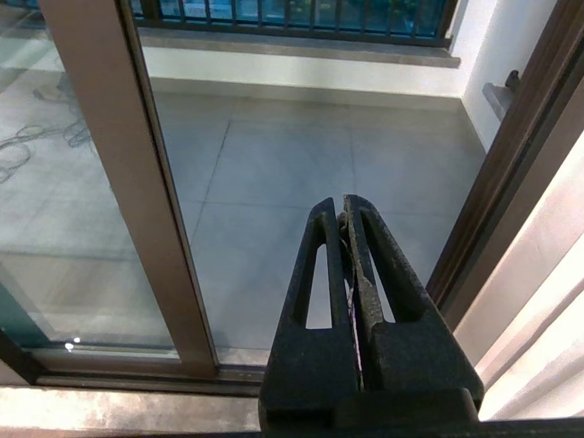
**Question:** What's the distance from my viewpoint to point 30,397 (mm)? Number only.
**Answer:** 1113

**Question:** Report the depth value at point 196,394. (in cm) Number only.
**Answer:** 111.1

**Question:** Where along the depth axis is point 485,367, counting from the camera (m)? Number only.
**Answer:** 0.626

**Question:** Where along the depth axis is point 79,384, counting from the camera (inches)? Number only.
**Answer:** 44.3

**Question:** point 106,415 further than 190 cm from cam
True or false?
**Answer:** False

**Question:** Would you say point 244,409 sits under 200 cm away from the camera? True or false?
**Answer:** True

